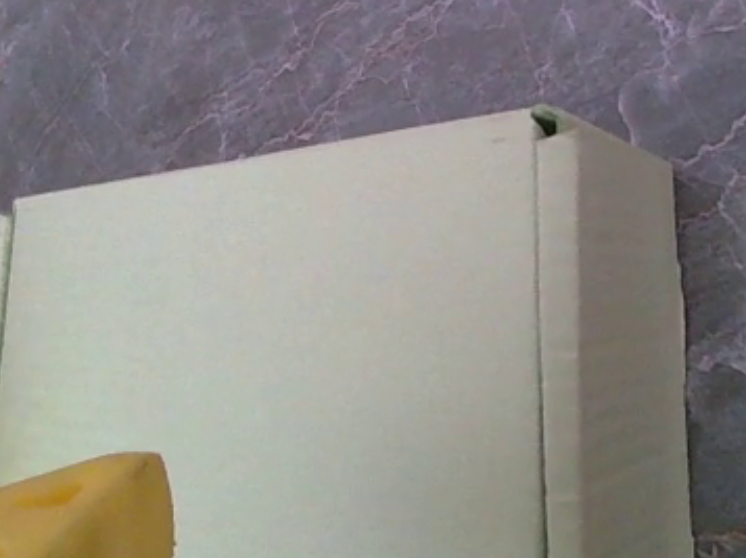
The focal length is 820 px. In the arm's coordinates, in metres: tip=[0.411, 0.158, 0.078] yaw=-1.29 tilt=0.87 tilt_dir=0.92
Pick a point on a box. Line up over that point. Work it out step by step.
Box: pixel (391, 350)
Where the gripper would land: (533, 467)
Offset right in the image ≈ -0.024 m
Offset up in the image ≈ 0.015 m
Image right, in the arm's axes = (cos(yaw), sin(yaw)) = (cos(-1.29), sin(-1.29)) = (0.277, -0.961)
Image up, in the arm's axes = (-sin(yaw), cos(yaw)) = (0.961, 0.277)
Move = offset right × image right + offset up × image up = -0.024 × (0.277, -0.961) + 0.015 × (0.961, 0.277) = (0.008, 0.027) m
New position = tip + move = (0.411, 0.158) + (0.008, 0.027) = (0.419, 0.185) m
Distance to move = √(0.008² + 0.027²) = 0.028 m
Lined up already (within 0.02 m)? 0.028 ≥ 0.02, so no
